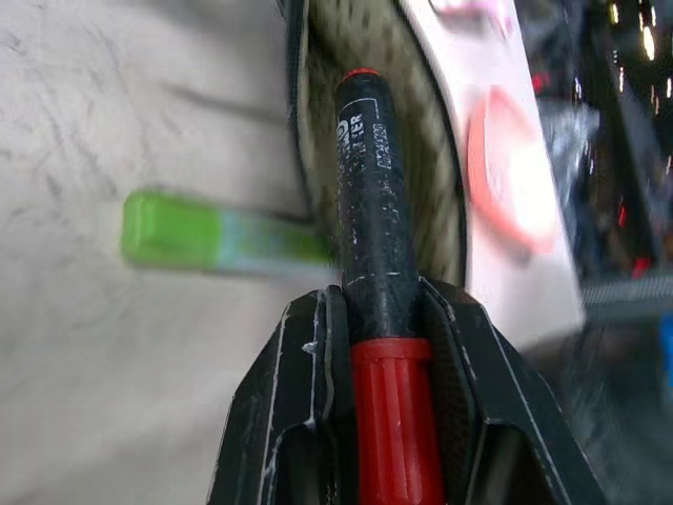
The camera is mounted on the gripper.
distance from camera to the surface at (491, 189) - 15.3 inches
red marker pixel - (370, 200)
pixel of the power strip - not in this picture
